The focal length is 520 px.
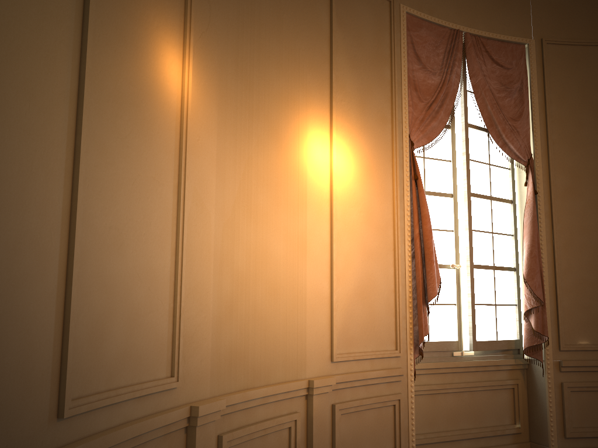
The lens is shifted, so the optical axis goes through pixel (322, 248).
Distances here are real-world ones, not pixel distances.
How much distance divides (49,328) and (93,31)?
0.96 metres

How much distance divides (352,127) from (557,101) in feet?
7.25

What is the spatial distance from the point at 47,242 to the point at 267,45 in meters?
2.02

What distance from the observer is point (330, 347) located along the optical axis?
3.33 metres

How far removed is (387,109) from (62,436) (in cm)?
320

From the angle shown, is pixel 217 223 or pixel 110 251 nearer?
pixel 110 251

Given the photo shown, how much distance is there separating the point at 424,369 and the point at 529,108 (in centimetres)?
255

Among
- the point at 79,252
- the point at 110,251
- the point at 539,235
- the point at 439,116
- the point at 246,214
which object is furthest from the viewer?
the point at 539,235

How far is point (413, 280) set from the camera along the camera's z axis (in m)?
4.04

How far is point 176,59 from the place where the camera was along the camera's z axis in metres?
2.28

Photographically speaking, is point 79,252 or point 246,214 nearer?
point 79,252

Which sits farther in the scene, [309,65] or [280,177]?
[309,65]

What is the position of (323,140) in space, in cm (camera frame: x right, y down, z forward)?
(0, -71, 345)

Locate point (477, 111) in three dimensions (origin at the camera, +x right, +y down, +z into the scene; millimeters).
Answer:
(1387, -1220, 4633)

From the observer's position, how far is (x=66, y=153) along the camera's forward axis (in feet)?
5.13

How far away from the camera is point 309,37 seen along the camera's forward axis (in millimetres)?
3423

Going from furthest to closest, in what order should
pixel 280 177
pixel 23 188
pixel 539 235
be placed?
pixel 539 235, pixel 280 177, pixel 23 188

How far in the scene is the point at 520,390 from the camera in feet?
14.8

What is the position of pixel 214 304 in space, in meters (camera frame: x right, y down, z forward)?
(-0.52, 0.27, 2.47)

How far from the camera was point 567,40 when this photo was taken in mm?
4759

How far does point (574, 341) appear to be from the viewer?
14.5 ft

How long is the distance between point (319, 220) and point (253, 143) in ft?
2.37

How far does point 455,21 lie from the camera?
4492mm
